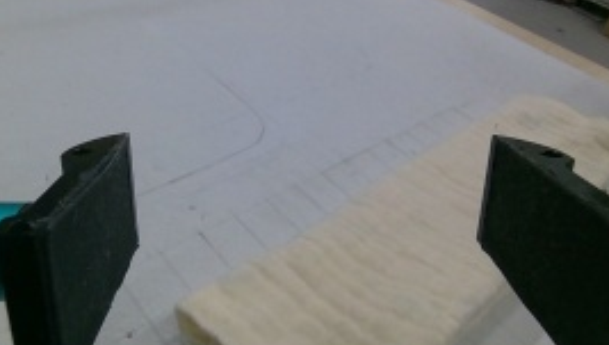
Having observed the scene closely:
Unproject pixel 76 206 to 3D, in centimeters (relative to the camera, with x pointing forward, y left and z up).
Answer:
(7.2, 3.4, -0.5)

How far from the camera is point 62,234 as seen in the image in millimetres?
68

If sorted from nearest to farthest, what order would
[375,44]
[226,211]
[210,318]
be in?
[210,318], [226,211], [375,44]

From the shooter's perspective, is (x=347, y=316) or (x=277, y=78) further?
(x=277, y=78)

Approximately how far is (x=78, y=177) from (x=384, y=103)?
27.7 cm

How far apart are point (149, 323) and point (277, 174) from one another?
10.3 cm

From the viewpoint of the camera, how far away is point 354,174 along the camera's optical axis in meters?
0.271

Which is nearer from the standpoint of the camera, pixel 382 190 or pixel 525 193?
pixel 525 193

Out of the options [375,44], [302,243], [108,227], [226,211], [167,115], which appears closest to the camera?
[108,227]

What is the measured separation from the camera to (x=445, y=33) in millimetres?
464

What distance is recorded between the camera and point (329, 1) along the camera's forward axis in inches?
17.96

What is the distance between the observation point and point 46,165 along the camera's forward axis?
0.218 m

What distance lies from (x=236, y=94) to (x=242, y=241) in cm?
11.4

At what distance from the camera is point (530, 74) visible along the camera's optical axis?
1.436 ft

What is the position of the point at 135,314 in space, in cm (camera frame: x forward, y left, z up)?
(17.7, 6.1, -5.1)

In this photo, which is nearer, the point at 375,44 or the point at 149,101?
the point at 149,101

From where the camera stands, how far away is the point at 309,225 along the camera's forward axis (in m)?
0.234

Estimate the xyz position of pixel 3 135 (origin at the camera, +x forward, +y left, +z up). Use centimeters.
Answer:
(22.4, 14.4, 1.7)

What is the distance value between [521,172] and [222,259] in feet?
0.455

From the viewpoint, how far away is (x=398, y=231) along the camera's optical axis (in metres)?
0.211

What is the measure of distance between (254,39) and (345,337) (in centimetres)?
25.1

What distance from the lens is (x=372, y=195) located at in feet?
0.744

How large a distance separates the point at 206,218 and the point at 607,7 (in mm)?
3423
